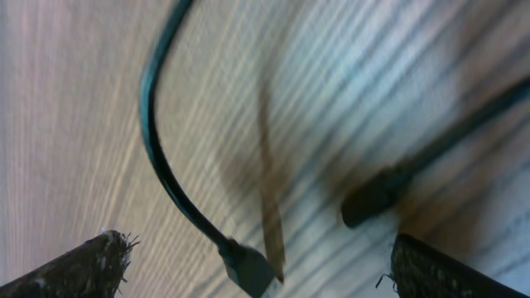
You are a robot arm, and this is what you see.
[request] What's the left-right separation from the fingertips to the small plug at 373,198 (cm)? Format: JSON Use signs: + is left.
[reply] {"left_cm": -4}
